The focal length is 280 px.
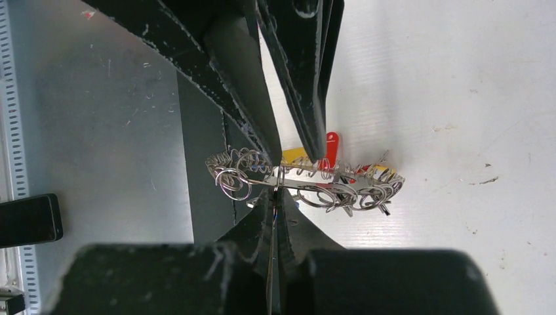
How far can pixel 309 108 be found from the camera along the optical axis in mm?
113

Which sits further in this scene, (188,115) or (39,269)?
(39,269)

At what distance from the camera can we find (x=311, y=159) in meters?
0.141

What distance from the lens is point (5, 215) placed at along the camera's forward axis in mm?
497

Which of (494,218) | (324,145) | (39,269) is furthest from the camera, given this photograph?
(39,269)

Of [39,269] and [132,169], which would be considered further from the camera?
[39,269]

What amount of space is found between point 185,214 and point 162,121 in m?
0.137

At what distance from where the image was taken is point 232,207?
37.8 centimetres

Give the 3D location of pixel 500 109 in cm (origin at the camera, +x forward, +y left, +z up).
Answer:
(28.5, -22.5, 5.1)

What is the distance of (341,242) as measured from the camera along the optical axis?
336 mm

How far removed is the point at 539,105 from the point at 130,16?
1.169ft

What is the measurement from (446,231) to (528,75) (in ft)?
0.576

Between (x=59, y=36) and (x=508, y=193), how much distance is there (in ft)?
2.176

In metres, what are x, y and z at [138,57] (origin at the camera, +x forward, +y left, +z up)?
(0.415, 0.207, 0.151)

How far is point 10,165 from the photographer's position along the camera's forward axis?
1.668 ft

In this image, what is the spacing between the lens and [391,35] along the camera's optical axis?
312 millimetres

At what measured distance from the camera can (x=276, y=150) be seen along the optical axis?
0.143 meters
